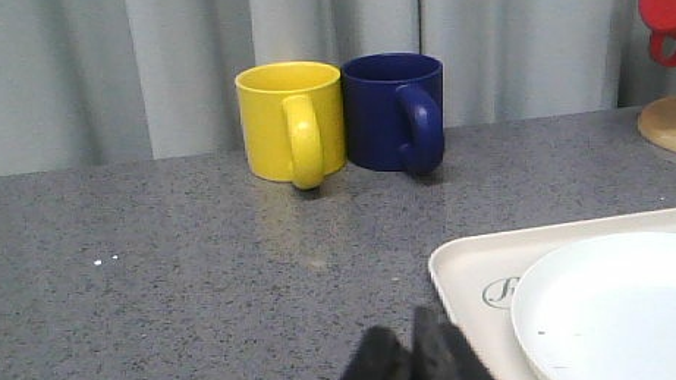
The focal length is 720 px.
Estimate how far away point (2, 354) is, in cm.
41.7
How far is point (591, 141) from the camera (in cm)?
66.2
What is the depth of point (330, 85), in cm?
59.1
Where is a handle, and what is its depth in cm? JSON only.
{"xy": [298, 106], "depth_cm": 56.6}
